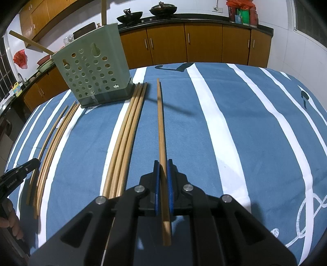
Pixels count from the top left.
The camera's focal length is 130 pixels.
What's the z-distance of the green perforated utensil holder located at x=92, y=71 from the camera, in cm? 17.4 cm
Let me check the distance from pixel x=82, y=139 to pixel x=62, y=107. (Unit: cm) 20.0 cm
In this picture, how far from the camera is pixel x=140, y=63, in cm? 122.6 cm
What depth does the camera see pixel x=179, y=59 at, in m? 1.201 m
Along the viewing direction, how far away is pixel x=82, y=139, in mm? 177 mm
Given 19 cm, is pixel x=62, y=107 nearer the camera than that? no
